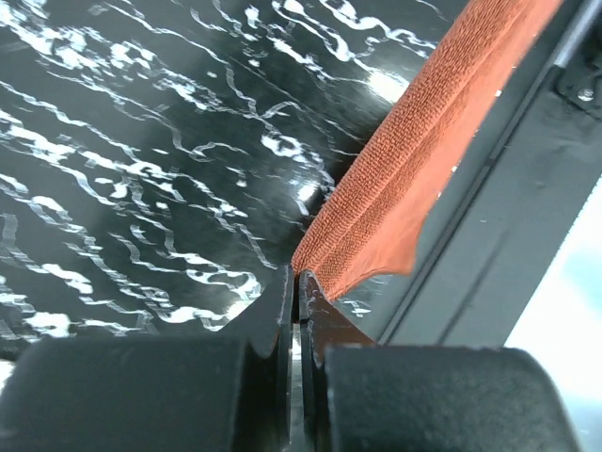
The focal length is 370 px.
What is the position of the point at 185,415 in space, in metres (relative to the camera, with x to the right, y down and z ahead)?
(-0.012, 0.019, 0.036)

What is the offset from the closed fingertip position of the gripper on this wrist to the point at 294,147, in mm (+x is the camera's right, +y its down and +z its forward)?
(-7, -111, 263)

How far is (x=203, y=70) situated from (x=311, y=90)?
0.402 feet

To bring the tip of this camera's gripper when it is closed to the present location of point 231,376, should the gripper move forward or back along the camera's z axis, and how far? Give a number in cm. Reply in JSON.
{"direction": "back", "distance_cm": 10.4}

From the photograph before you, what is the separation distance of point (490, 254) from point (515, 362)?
43.9 cm

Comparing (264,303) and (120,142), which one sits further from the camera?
(120,142)

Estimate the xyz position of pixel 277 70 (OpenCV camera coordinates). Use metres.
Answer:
(-0.029, -0.179, 0.411)

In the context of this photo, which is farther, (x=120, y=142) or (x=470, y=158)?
(x=470, y=158)

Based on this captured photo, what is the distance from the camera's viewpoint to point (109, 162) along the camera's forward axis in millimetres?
398

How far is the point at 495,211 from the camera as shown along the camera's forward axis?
0.425 m

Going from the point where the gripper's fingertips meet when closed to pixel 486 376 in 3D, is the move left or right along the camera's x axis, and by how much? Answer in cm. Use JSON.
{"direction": "right", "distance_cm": 1.8}

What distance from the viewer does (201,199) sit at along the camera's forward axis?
0.405 meters

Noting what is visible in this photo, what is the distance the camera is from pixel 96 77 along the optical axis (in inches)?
15.67

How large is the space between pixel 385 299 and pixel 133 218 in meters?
0.295

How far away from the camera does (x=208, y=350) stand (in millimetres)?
41

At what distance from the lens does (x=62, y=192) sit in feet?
1.295

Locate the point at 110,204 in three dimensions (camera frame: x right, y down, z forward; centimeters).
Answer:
(-21.0, -2.7, 39.8)

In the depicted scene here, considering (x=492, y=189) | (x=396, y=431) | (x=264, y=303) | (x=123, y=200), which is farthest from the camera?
(x=492, y=189)

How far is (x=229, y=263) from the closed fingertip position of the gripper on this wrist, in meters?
0.270

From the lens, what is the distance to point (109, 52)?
15.71 inches

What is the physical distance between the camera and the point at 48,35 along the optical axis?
395 millimetres

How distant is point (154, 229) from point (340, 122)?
0.239 metres

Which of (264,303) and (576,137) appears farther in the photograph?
(576,137)

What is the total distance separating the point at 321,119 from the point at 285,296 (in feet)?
1.122

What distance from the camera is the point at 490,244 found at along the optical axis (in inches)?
16.70

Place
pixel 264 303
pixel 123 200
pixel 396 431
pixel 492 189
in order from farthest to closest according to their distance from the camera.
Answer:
1. pixel 492 189
2. pixel 123 200
3. pixel 264 303
4. pixel 396 431

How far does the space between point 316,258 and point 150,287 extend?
31.5cm
